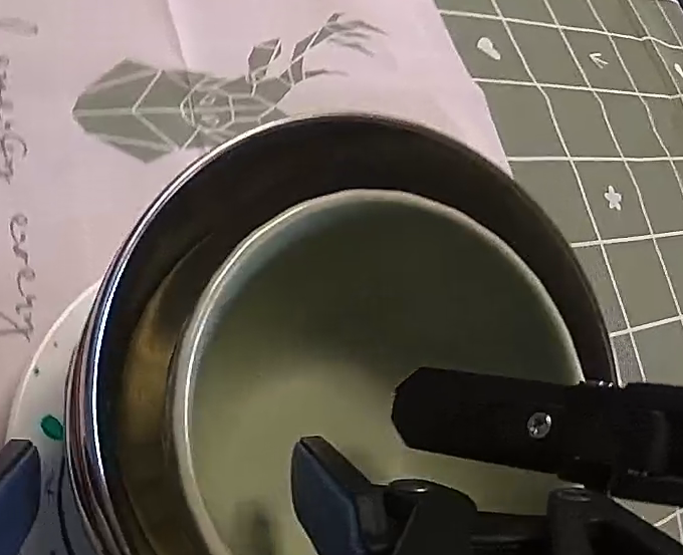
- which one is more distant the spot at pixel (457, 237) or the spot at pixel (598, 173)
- The spot at pixel (598, 173)
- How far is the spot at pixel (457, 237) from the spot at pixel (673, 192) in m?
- Roughly 0.321 m
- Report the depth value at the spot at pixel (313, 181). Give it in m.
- Roughly 0.156 m
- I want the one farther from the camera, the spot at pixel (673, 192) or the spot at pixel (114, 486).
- The spot at pixel (673, 192)
